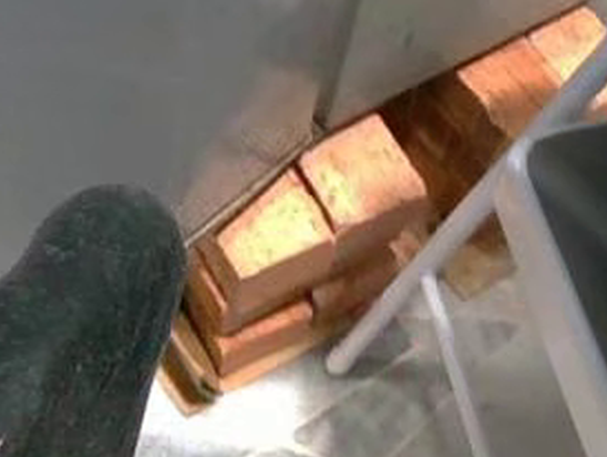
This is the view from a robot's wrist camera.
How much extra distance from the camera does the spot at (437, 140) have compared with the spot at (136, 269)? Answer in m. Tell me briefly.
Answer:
The spot at (437, 140) is farther by 0.818 m.
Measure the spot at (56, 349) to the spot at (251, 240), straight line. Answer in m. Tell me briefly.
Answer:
My estimate is 0.665 m.
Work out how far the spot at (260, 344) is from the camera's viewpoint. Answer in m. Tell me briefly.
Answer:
The spot at (260, 344) sits about 0.845 m away.
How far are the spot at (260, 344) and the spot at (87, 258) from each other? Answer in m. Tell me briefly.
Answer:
roughly 0.769 m
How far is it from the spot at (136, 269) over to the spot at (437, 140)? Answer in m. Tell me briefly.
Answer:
About 0.838 m, straight-line.
